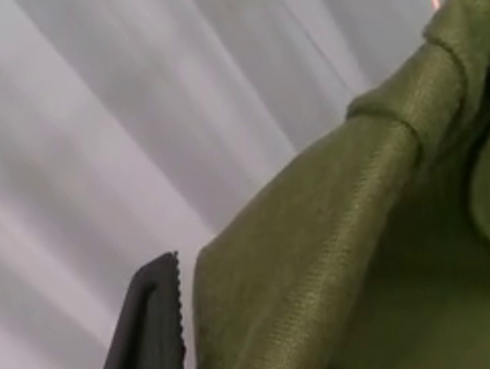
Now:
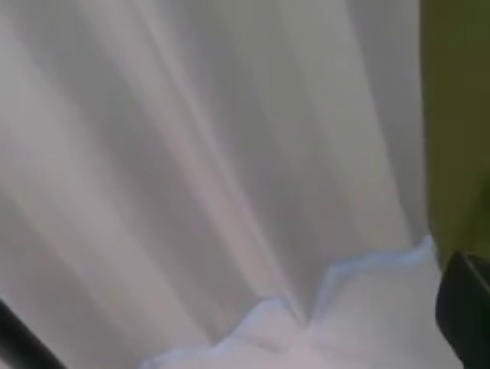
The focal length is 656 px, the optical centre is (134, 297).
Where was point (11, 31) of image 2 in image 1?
out of view
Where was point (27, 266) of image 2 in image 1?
out of view
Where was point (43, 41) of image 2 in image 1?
out of view
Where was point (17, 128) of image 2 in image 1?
out of view
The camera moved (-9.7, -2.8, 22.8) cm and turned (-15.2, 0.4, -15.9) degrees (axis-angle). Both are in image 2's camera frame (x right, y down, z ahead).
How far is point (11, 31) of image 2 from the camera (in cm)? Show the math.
In image 1: out of view, so can't triangulate
Estimated depth ≈ 80.0 cm
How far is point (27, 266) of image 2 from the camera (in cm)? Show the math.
In image 1: out of view, so can't triangulate
Estimated depth ≈ 104.6 cm
